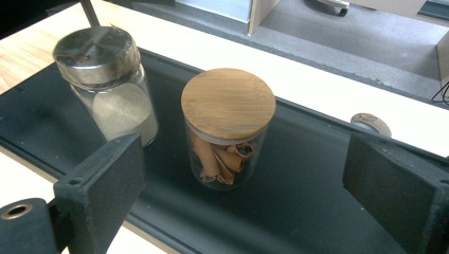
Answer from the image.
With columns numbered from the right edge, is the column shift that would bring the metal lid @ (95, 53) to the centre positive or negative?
negative
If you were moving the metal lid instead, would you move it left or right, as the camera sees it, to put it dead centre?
right
